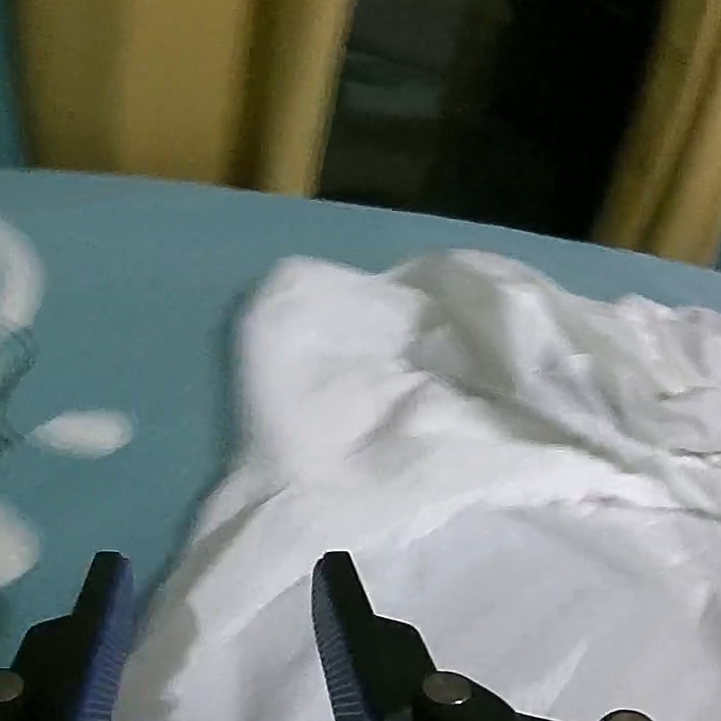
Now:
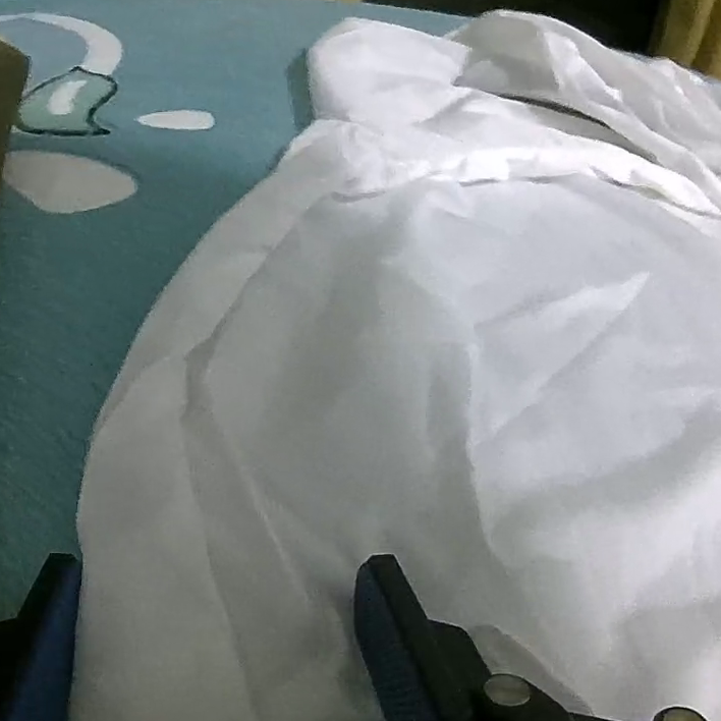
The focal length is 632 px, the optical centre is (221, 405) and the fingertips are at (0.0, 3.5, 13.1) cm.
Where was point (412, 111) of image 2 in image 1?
[349, 422]
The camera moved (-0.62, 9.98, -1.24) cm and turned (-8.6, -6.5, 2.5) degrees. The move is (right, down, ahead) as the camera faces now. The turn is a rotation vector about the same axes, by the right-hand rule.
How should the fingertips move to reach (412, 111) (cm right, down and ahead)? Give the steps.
Same point in image 1: (349, 422)
Lens distortion: too large to triangulate
Estimated depth ≈ 26.4 cm
Right of the camera ≈ 9.0 cm
Down from the camera ≈ -13.8 cm
Offset = (right, down, depth) - fingertips = (9.0, -13.8, 26.4) - (0.0, 3.5, 13.1) = (9.0, -17.3, 13.3) cm
Between the fingers? no
